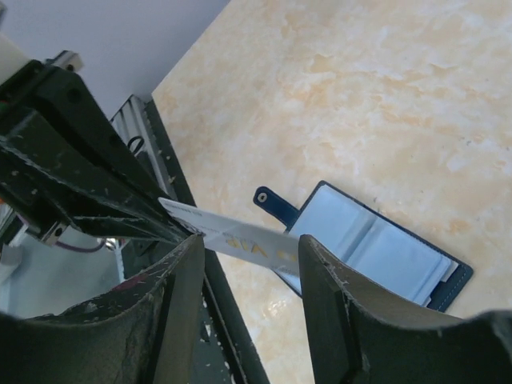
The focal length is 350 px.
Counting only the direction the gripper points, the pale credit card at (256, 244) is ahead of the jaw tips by 2 cm.
